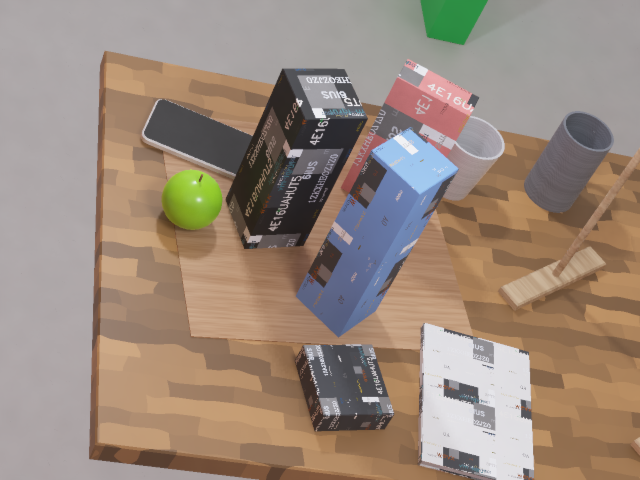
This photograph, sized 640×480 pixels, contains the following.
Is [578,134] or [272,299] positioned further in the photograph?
[578,134]

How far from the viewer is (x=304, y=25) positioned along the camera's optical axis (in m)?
3.351

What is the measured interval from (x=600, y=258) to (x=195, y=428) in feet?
1.930

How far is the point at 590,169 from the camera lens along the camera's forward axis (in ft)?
5.903

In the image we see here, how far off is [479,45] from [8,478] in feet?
5.417

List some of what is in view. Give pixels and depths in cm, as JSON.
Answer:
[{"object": "book", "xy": [474, 407], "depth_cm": 158.7}]

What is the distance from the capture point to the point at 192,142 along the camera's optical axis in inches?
67.07

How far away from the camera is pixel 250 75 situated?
10.437 feet

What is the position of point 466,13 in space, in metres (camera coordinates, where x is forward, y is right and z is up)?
(3.422, 0.329, 0.509)

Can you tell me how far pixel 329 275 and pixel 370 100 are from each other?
5.670ft

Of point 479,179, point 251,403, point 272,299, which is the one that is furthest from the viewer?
point 479,179

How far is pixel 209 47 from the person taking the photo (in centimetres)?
319.5

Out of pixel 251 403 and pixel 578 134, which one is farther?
pixel 578 134

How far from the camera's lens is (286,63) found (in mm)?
3246

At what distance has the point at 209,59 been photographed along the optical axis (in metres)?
3.171

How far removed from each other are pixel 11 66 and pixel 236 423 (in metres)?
1.649

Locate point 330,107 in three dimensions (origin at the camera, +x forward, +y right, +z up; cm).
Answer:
(151.8, 1.0, 13.2)

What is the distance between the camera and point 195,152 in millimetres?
1695
